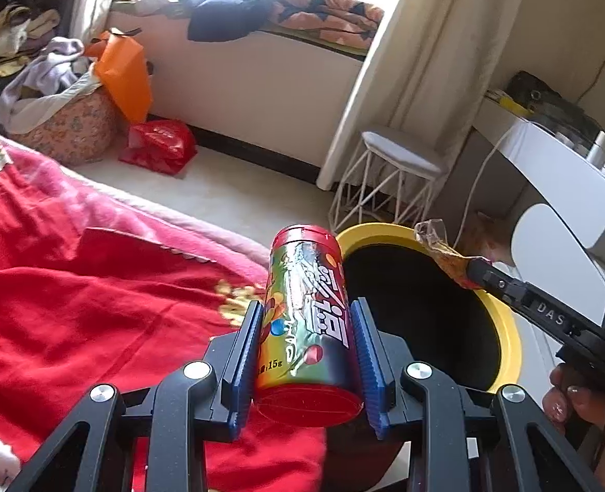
how far away is the point at column 199, row 20 from the camera in this shot
Use inches. Just the number. 44.1
how far away is the point at column 106, row 263 from the camera in this shot
Use inches. Just the number. 10.2
how far away is the point at column 206, row 213 from the camera in this shot
Use inches. Just the number. 46.7
how far away is the point at column 49, row 203 from the camera in this shot
Use inches. Just the number. 10.2
how far away is the point at column 78, row 158 from the camera in this shot
Use inches. Just the number. 43.7
how far away is the point at column 134, row 314 from the camera in this shot
Use inches. Just the number. 9.1
Where along the depth axis is the point at column 300, row 273, counting from the camera (inches)? Just the number. 4.9
how far is it the point at column 78, row 158 to the point at column 49, row 203
Use inches. Just the number. 45.7
